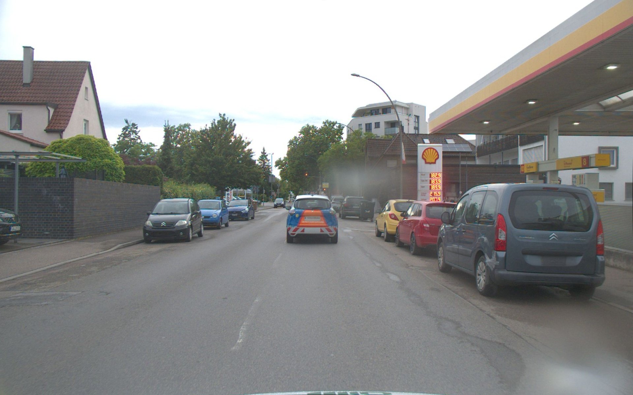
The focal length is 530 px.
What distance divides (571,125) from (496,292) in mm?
23276

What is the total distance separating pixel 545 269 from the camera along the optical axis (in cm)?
798

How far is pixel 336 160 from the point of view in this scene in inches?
2862

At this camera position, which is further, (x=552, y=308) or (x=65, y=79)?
(x=65, y=79)

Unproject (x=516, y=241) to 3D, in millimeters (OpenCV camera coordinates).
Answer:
(2928, 670, 8002)

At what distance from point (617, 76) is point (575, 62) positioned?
2.74m

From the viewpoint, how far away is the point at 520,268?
799 centimetres

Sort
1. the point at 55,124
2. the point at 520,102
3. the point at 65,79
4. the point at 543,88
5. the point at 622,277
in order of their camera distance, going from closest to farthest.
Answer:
the point at 622,277
the point at 543,88
the point at 520,102
the point at 55,124
the point at 65,79

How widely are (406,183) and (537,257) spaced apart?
32.4m

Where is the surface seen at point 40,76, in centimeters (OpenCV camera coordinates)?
(-1991, -794, 3762)

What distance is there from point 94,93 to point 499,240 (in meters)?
38.3

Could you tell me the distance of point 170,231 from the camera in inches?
728

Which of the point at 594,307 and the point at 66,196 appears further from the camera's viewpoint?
the point at 66,196

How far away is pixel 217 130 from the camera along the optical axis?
5238cm

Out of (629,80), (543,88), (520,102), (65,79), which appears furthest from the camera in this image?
(65,79)

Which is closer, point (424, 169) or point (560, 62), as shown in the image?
point (560, 62)

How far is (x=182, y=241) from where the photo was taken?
19.2m

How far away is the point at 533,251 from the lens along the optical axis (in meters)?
7.96

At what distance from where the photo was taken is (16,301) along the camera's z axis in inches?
329

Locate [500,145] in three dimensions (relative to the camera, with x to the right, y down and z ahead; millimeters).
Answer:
(16899, -4395, 50338)

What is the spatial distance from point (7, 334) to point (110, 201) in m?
15.6

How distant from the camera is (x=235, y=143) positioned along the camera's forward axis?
50.7 metres

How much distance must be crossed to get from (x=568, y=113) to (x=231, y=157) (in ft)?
105
